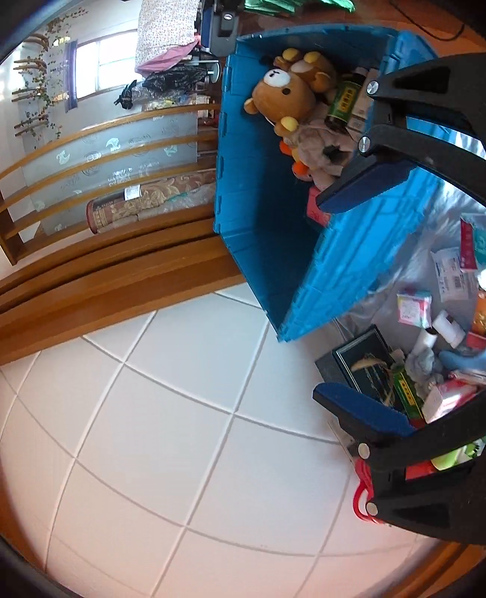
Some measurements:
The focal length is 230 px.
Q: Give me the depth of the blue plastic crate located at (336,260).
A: about 28.9 centimeters
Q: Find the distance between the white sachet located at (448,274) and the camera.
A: about 32.9 centimeters
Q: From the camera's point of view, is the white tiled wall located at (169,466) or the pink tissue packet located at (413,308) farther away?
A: the white tiled wall
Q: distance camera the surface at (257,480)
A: about 51.6 centimeters
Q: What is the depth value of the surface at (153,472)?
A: about 49.0 centimeters
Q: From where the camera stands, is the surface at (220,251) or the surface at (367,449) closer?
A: the surface at (367,449)
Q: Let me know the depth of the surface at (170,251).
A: about 82.5 centimeters
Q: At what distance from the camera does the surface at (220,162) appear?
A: about 47.6 centimeters
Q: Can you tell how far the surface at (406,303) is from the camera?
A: about 42.9 centimeters
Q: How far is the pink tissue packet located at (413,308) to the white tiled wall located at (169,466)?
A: about 76.6 centimeters
